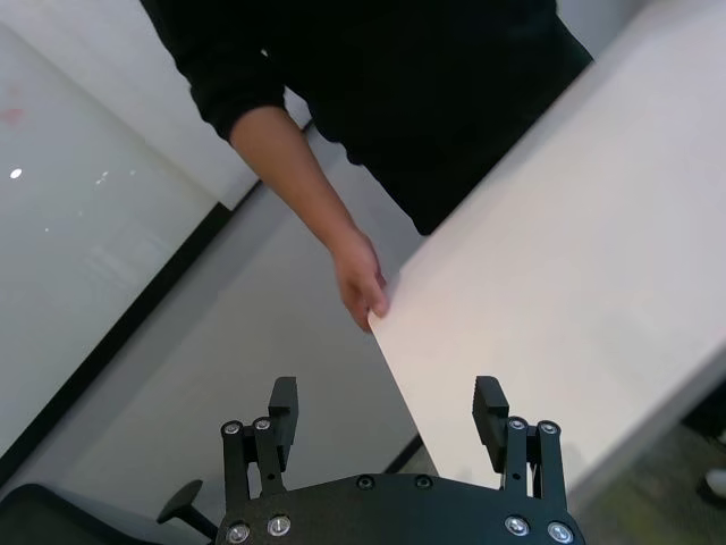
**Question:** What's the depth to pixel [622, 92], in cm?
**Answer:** 47.6 cm.

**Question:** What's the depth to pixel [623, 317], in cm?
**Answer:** 28.2 cm.

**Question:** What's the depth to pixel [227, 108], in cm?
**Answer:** 55.3 cm.

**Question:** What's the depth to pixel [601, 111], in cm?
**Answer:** 48.1 cm.

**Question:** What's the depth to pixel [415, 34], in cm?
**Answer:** 52.2 cm.

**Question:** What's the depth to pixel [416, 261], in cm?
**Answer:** 59.3 cm.

